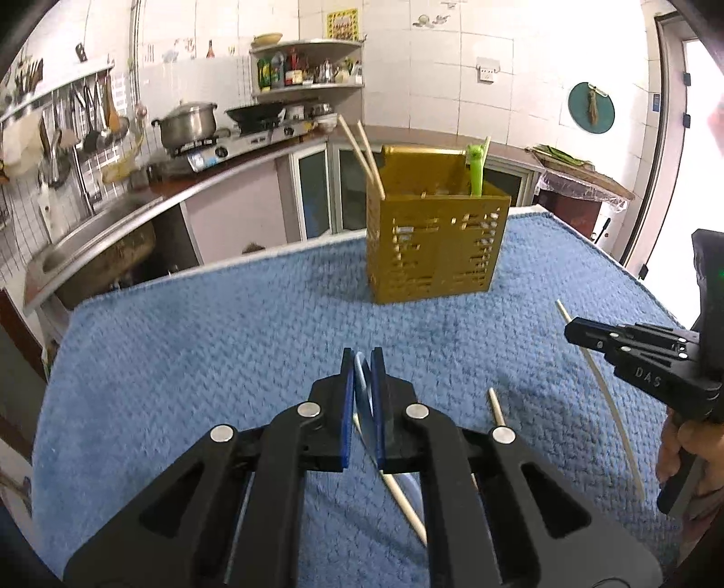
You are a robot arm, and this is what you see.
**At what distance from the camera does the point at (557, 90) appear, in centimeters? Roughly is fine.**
105 centimeters

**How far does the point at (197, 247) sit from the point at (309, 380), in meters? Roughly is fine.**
0.82 meters

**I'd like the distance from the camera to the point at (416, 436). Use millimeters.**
71 millimeters

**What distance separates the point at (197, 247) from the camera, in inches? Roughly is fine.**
33 inches

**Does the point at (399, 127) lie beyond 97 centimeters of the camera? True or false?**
true

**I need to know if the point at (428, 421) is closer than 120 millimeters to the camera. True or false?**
true

